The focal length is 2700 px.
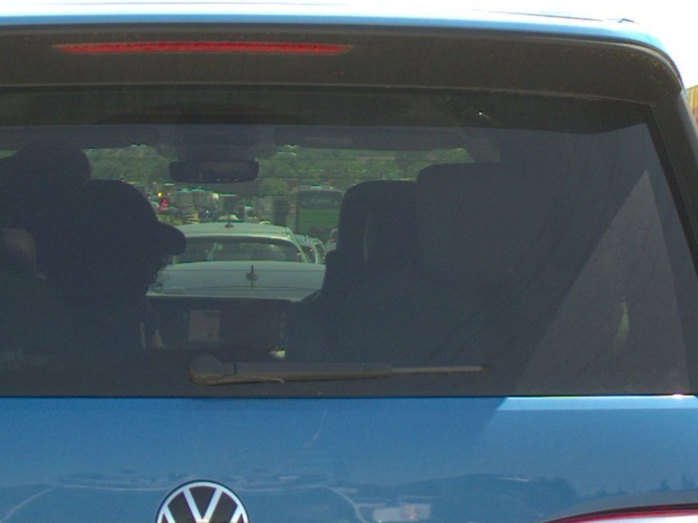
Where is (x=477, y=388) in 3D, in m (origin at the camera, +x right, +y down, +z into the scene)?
(0.18, 0.18, 3.85)

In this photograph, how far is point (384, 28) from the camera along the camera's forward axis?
406 cm

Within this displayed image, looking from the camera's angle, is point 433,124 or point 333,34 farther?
point 333,34

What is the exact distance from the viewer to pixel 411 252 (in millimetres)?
3901

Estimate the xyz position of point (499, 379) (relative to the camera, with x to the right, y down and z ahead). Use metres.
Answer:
(0.22, 0.17, 3.93)

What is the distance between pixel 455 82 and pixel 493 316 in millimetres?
349

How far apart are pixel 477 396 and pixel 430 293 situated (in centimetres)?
16

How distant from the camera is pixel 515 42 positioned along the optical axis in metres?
4.61

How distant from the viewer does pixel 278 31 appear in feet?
13.5

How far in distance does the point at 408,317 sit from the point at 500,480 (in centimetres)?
31

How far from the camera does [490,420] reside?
3.81 m

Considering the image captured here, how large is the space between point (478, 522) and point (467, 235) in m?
0.47

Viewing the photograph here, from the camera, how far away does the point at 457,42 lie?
392 centimetres

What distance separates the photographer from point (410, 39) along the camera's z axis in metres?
3.85

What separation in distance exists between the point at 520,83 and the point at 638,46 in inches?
10.3

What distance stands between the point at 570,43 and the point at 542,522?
1072 mm

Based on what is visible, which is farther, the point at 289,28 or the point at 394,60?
the point at 289,28

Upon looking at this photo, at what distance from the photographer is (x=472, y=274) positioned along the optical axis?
3928mm

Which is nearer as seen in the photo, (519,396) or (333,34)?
(519,396)

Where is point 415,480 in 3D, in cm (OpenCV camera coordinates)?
(9, 31, 381)

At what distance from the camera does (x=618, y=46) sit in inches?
170
